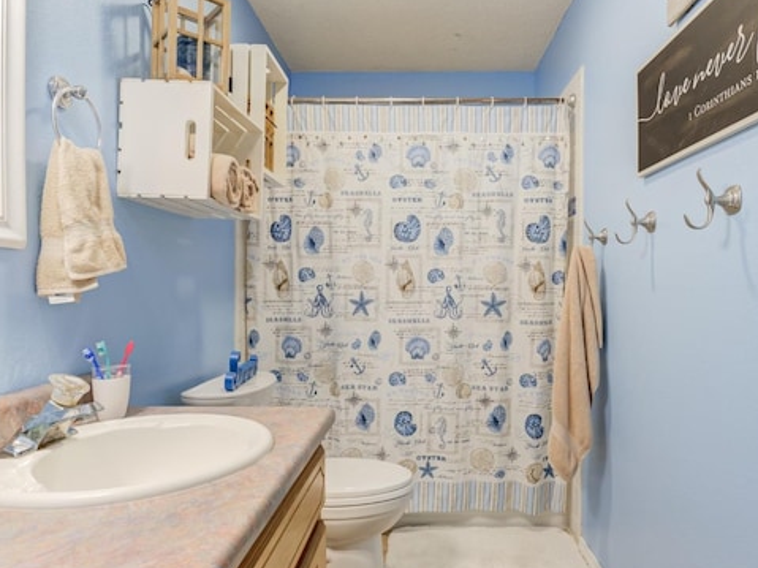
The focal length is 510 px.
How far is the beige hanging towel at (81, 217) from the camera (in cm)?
104.0
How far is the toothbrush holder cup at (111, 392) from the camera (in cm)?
112.7
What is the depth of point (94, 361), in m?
1.132
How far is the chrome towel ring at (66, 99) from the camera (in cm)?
108.8
